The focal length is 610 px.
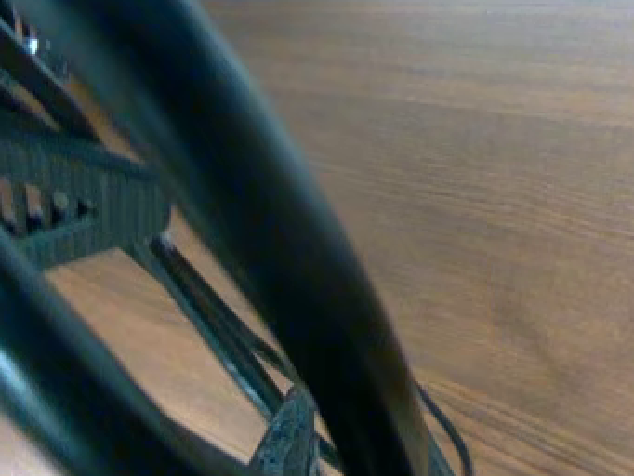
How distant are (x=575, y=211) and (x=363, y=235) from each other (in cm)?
17.2

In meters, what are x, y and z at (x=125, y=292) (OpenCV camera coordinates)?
(-0.185, 0.053, 0.607)

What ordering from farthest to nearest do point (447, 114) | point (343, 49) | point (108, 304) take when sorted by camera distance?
point (343, 49)
point (108, 304)
point (447, 114)

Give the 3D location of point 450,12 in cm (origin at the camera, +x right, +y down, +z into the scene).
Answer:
(13.8, -23.3, 60.4)

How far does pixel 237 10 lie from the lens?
0.79 m

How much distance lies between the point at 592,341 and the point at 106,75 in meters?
0.40

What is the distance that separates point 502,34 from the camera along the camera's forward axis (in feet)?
1.83

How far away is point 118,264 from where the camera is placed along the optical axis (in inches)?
24.90

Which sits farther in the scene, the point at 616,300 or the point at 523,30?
the point at 523,30

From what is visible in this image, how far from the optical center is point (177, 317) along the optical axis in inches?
22.08

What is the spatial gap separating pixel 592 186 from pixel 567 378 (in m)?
0.15

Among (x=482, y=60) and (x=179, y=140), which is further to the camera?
(x=482, y=60)

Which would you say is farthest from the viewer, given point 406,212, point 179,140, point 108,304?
point 108,304

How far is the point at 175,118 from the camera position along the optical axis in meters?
0.05

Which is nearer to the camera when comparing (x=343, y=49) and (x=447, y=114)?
(x=447, y=114)

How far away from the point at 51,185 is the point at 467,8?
1.865 feet

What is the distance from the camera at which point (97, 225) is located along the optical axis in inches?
4.91

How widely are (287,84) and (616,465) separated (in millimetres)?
483

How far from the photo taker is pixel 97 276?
0.64 m

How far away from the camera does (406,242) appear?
0.49 m

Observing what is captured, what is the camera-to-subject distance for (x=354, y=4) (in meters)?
0.68

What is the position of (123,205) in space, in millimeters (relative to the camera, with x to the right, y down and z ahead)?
(-38, -7, 123)

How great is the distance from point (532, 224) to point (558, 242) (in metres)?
0.03
